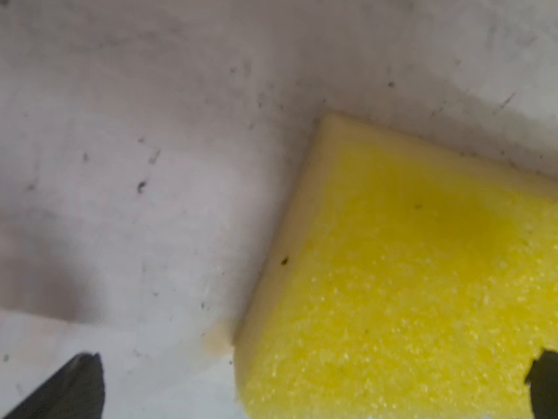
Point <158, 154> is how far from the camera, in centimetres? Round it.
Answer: 9
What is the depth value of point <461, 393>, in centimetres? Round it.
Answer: 13
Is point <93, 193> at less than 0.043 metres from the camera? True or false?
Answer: false
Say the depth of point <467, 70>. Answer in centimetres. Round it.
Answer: 10
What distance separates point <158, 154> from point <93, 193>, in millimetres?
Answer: 15
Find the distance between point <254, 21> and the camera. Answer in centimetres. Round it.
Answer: 8
